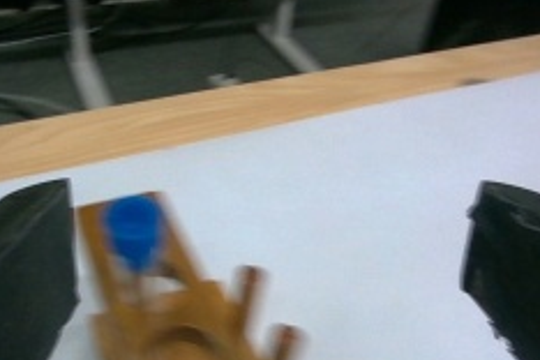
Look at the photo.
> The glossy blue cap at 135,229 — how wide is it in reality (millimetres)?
16 mm
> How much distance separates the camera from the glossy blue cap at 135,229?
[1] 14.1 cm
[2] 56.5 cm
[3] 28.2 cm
1
